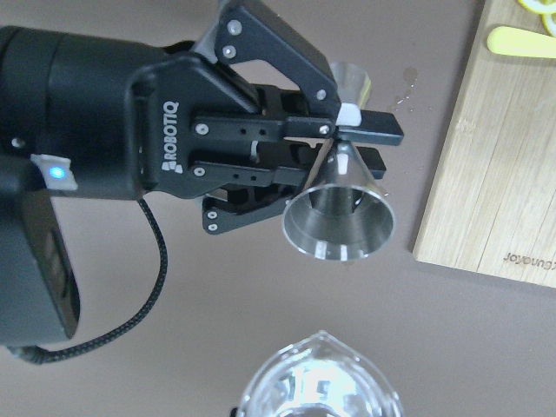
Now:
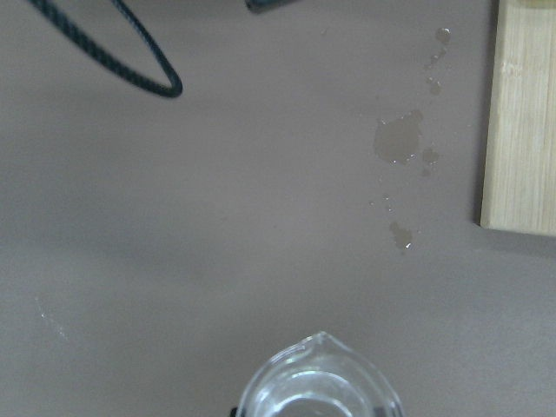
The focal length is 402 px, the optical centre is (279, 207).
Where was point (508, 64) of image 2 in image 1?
[463, 121]
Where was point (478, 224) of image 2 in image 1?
[411, 254]
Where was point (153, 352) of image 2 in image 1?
[154, 323]
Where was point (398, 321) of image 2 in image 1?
[338, 315]
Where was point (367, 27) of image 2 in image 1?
[335, 60]
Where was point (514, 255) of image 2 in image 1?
[435, 277]
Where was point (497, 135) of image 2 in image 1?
[439, 186]
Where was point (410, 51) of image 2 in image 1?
[375, 90]
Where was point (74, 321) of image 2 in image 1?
[90, 299]
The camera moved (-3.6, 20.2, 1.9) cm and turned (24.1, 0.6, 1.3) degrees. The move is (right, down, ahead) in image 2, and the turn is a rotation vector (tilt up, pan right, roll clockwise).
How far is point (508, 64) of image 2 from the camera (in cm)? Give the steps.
In image 1: (463, 121)
Lens distortion: small
Corrected for the turn = (463, 121) rotated by (-24.1, -0.6, -1.3) degrees = (457, 288)
Disparity in y = 288 - 64 = 224 px
Pixels from centre = 288 - 207 = 81 px
Depth = (focal length * move down - pixels from centre * move ahead) / disparity = (402 * 20.2 - 81 * 1.9) / 224 = (8120.4 - 153.9) / 224 = 7966.5 / 224 = 35.6 cm
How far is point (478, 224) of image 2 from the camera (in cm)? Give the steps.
In image 1: (411, 254)
Lens distortion: small
Corrected for the turn = (411, 254) rotated by (-24.1, -0.6, -1.3) degrees = (429, 442)
Disparity in y = 442 - 224 = 218 px
Pixels from centre = 442 - 207 = 235 px
Depth = (focal length * move down - pixels from centre * move ahead) / disparity = (402 * 20.2 - 235 * 1.9) / 218 = (8120.4 - 446.5) / 218 = 7673.9 / 218 = 35.2 cm
